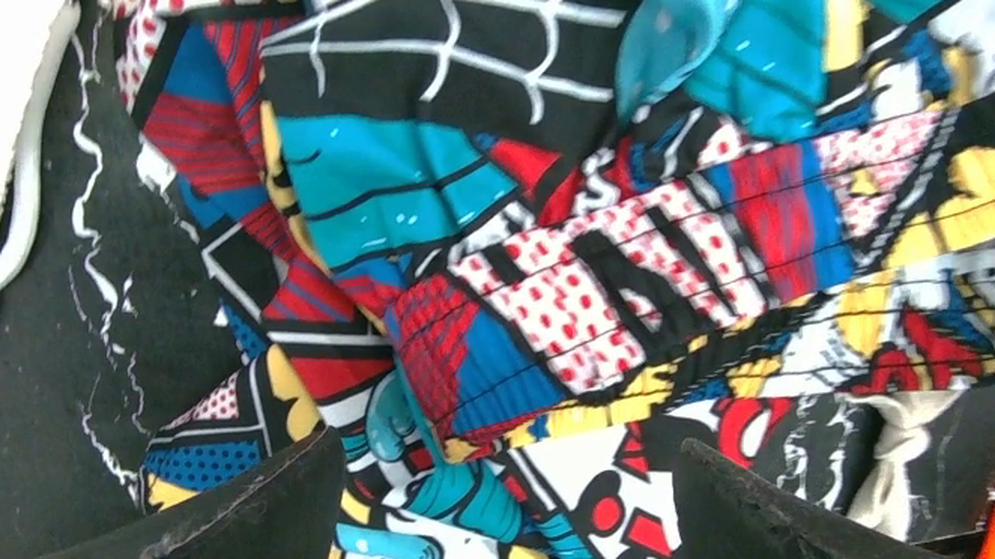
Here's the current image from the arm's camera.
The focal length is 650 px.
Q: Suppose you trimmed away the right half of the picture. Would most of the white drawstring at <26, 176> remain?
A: yes
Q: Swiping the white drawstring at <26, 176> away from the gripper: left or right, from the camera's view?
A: left
